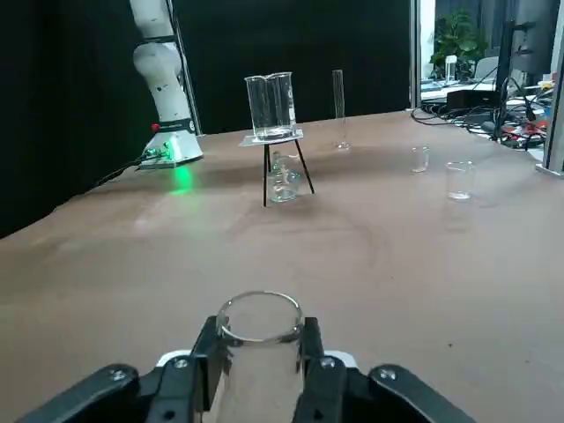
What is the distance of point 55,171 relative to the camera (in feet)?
3.04

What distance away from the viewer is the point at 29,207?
84.2cm

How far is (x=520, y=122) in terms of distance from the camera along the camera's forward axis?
3.476 ft

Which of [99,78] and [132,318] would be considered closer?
[132,318]

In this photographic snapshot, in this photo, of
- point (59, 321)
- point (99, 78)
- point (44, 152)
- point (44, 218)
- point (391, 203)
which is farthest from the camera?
point (99, 78)

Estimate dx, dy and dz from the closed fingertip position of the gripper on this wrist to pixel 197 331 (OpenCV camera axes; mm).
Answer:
(-83, 74, 211)

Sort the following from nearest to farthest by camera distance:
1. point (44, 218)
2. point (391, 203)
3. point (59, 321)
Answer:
point (59, 321) → point (391, 203) → point (44, 218)

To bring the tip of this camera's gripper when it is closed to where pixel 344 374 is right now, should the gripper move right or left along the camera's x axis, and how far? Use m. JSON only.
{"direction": "right", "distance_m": 0.027}

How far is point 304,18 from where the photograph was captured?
162.1 cm

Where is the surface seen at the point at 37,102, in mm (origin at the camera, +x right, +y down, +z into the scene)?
(-645, -290, 888)

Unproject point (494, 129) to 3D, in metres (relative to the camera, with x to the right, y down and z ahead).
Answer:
(0.635, -0.252, 1.017)

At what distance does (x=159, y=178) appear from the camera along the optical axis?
106.1 cm

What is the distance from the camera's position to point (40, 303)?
464 millimetres

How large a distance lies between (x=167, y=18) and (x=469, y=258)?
1.12 m

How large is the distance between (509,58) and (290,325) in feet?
5.62

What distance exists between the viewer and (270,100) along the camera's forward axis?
0.64m

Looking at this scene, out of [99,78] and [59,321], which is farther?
[99,78]

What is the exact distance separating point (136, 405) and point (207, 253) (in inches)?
17.67

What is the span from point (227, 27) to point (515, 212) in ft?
5.20

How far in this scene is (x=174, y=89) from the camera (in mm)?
1147

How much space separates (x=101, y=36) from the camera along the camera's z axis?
3.743 feet

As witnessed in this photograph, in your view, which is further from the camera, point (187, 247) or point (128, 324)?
point (187, 247)

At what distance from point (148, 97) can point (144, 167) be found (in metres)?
0.35

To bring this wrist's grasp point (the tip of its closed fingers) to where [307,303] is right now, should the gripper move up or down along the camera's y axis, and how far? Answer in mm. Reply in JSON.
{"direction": "down", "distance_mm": 48}

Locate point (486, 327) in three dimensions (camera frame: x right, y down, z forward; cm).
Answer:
(19.0, 10.7, 31.7)

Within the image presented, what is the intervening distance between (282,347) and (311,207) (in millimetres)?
542

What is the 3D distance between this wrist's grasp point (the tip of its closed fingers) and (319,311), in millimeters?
228
